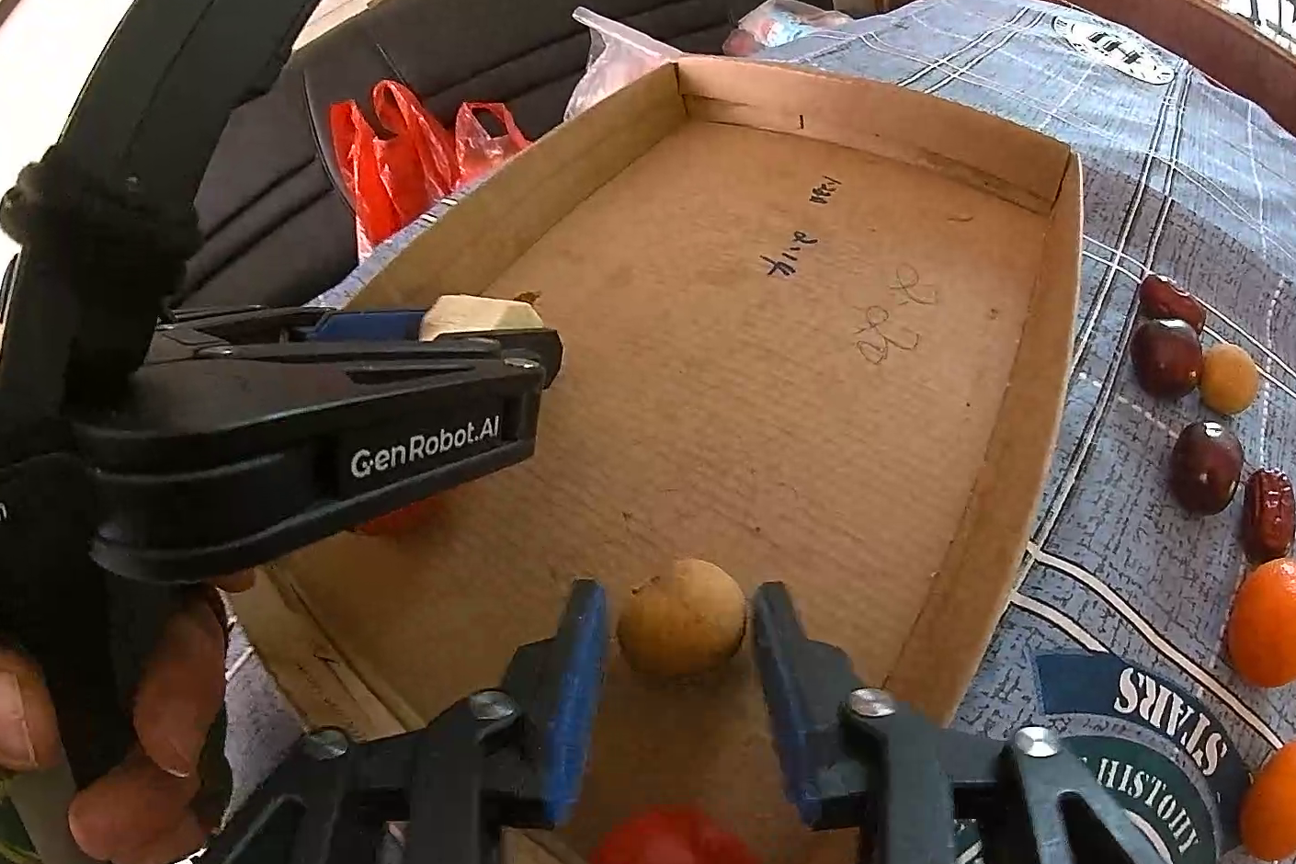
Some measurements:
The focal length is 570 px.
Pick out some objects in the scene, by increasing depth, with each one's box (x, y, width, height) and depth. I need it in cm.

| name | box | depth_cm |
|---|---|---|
| small yellow fruit | [617, 559, 129, 118] | 10.6 |
| red plastic bag | [455, 103, 75, 83] | 64.4 |
| clear plastic bag | [564, 6, 119, 114] | 68.6 |
| red plastic bag | [329, 80, 129, 179] | 75.1 |

